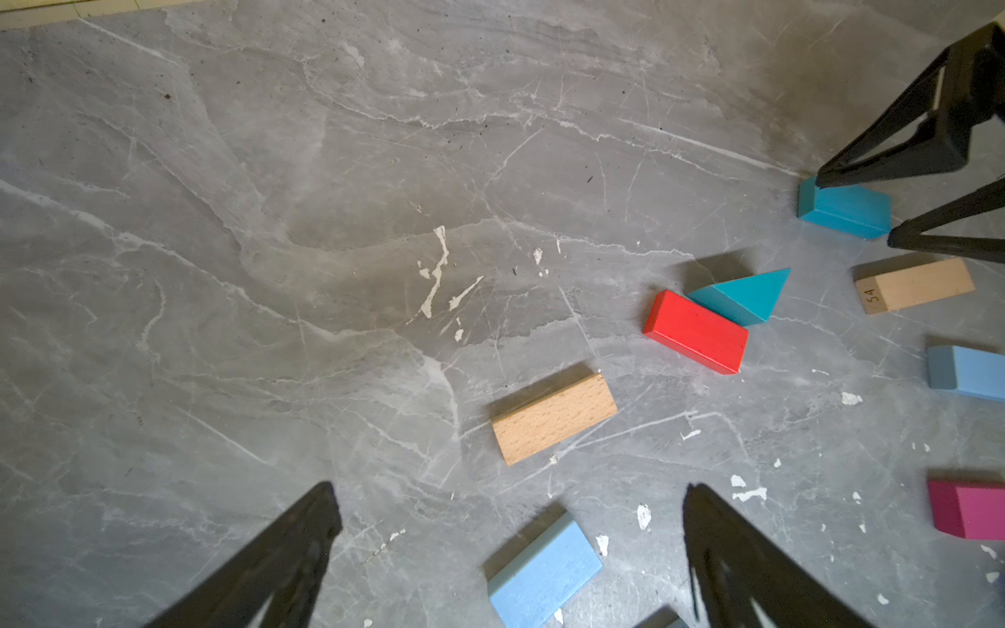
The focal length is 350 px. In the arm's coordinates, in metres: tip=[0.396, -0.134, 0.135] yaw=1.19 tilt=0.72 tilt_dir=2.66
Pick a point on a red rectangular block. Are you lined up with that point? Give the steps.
Red rectangular block: pixel (689, 328)
Spot straight below the gripper: (486, 446)
Offset right in the image ≈ 0.128 m
Offset up in the image ≈ 0.067 m
Image right, in the arm's axes = (cos(yaw), sin(yaw)) = (cos(1.19), sin(1.19)) = (0.372, 0.928)
Image up, in the arm's axes = (-sin(yaw), cos(yaw)) = (-0.928, 0.372)
Move = offset right × image right + offset up × image up = 0.128 × (0.372, 0.928) + 0.067 × (-0.928, 0.372) = (-0.015, 0.144) m
Target = tip + move = (0.396, -0.134) + (-0.015, 0.144) = (0.381, 0.010) m
Length of the move = √((-0.015)² + 0.144²) = 0.145 m
Lined up (within 0.02 m)? 0.145 ≥ 0.02, so no
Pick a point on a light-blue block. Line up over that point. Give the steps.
Light-blue block: pixel (556, 565)
Spot straight below the gripper: (486, 446)
Offset right in the image ≈ 0.038 m
Offset up in the image ≈ -0.058 m
Image right, in the arm's axes = (cos(yaw), sin(yaw)) = (cos(1.19), sin(1.19)) = (0.372, 0.928)
Image up, in the arm's axes = (-sin(yaw), cos(yaw)) = (-0.928, 0.372)
Move = offset right × image right + offset up × image up = 0.038 × (0.372, 0.928) + (-0.058) × (-0.928, 0.372) = (0.068, 0.014) m
Target = tip + move = (0.396, -0.134) + (0.068, 0.014) = (0.464, -0.120) m
Length of the move = √(0.068² + 0.014²) = 0.069 m
Lined up to begin with (within 0.02 m)? 0.069 ≥ 0.02, so no
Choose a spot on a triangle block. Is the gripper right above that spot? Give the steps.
Triangle block: pixel (741, 299)
Spot straight below the gripper: (486, 446)
Offset right in the image ≈ 0.155 m
Offset up in the image ≈ 0.080 m
Image right, in the arm's axes = (cos(yaw), sin(yaw)) = (cos(1.19), sin(1.19)) = (0.372, 0.928)
Image up, in the arm's axes = (-sin(yaw), cos(yaw)) = (-0.928, 0.372)
Move = offset right × image right + offset up × image up = 0.155 × (0.372, 0.928) + 0.080 × (-0.928, 0.372) = (-0.017, 0.174) m
Target = tip + move = (0.396, -0.134) + (-0.017, 0.174) = (0.379, 0.040) m
Length of the move = √((-0.017)² + 0.174²) = 0.175 m
Lined up (within 0.02 m)? 0.175 ≥ 0.02, so no
